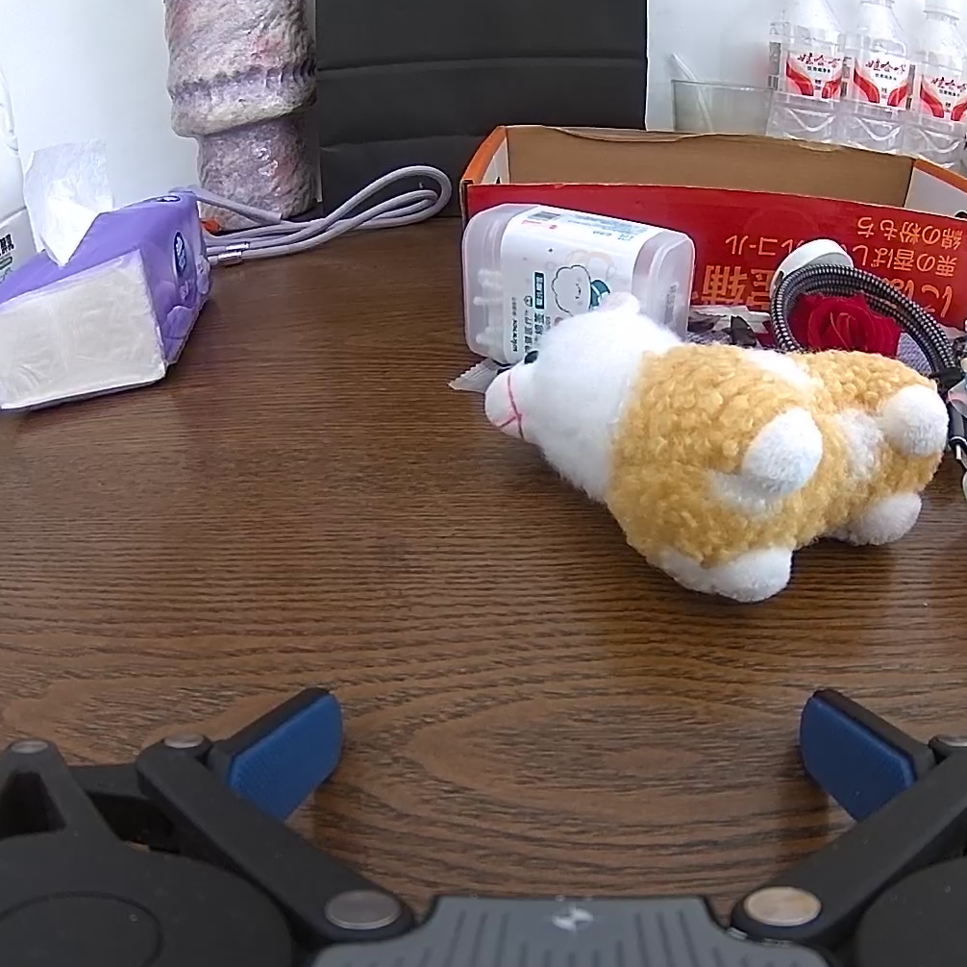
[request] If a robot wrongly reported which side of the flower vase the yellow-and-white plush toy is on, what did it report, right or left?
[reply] Left.
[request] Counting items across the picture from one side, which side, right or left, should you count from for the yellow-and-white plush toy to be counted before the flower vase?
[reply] Right.
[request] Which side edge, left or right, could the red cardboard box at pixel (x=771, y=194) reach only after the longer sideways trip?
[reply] Left.
